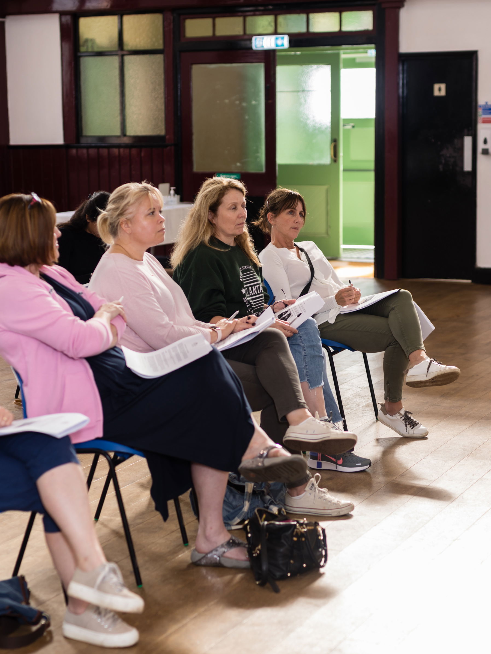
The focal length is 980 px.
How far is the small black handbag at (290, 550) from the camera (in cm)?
302.1
